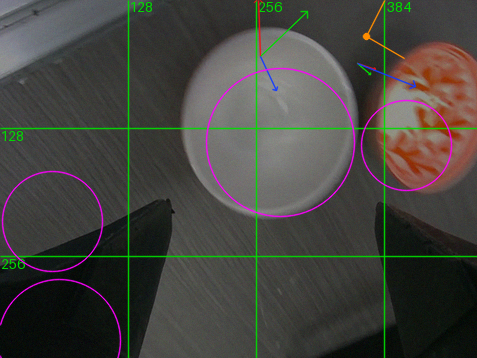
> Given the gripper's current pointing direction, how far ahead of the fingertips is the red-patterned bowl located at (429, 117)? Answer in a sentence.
Depth-wise, along the approach, the red-patterned bowl located at (429, 117) lies in front of the fingers by 15.6 centimetres.
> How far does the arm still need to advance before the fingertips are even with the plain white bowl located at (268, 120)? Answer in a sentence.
Moving straight along its axis, the tool tip reaches the level of the plain white bowl located at (268, 120) after 11.7 centimetres.
